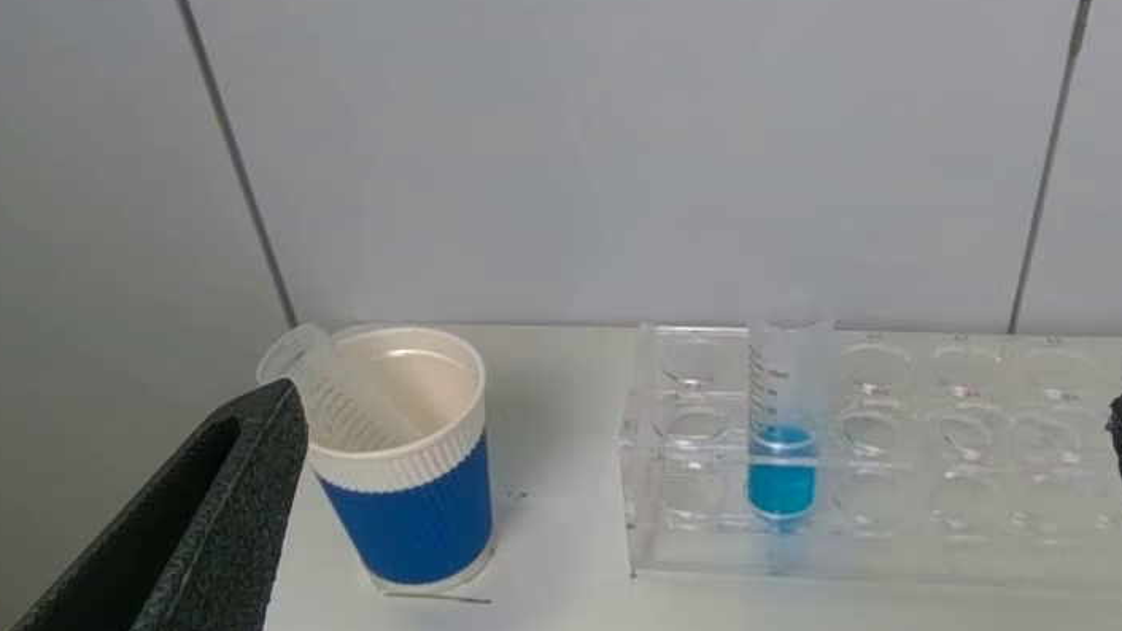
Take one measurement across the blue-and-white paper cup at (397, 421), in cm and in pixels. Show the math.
Actual size ~ 11.6 cm
Edge pixels: (392, 327), (406, 591)
Size in the image = sqrt((406 - 392)**2 + (591 - 327)**2) = 264 px
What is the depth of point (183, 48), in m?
0.51
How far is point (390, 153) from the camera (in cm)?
53.2
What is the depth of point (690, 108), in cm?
49.2
